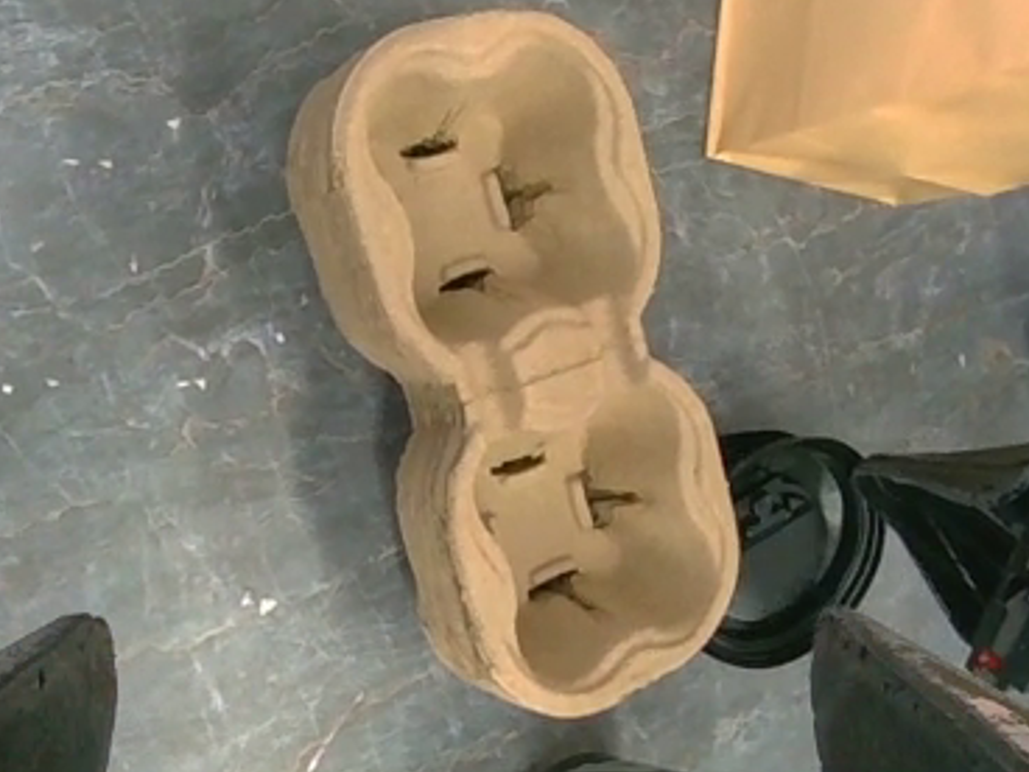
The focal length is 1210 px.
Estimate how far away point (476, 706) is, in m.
0.46
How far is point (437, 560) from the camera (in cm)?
37.3
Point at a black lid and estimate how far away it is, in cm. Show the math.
Pixel: (803, 518)
Edges: (788, 662), (806, 439)
Apparent size = sqrt((806 - 788)^2 + (662 - 439)^2) = 224 px
Actual size: about 9.1 cm
Distance from the camera = focal length * actual size / apparent size = 1210 * 9.1 / 224 = 49.2 cm
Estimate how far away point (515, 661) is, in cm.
37.3
